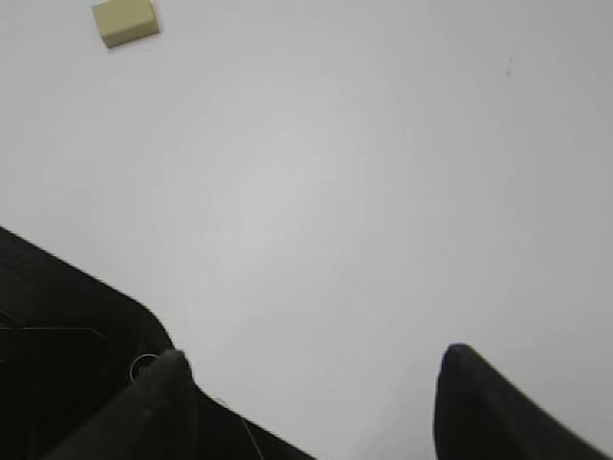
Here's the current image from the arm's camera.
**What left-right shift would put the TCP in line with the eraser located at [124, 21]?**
About 4.0 in left, I think.

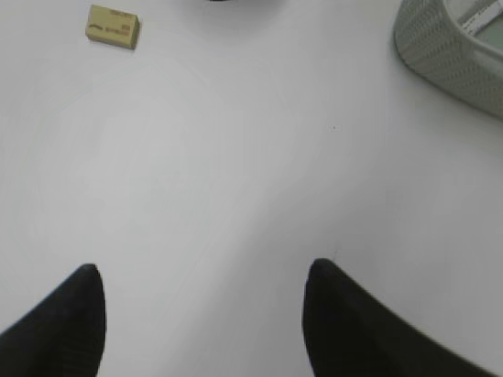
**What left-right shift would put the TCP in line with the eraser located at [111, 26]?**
About 2.4 in left, I think.

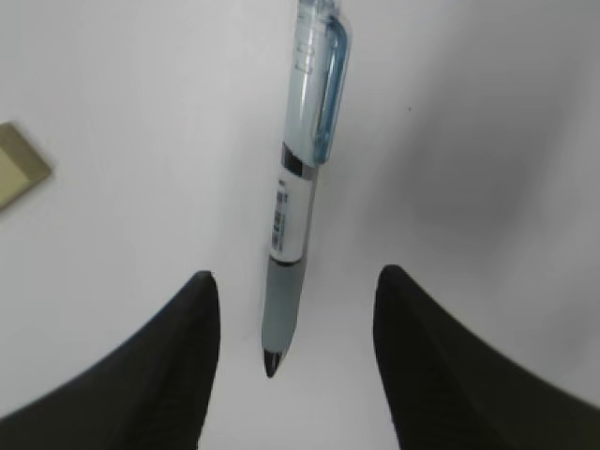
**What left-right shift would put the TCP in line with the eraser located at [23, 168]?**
About 3.5 in left, I think.

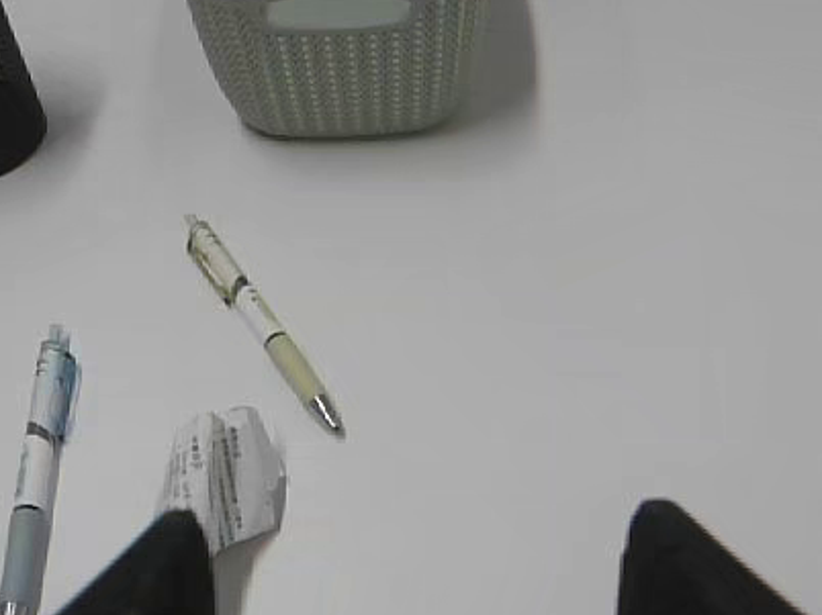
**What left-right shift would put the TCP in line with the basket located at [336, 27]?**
About 1.2 in left, I think.

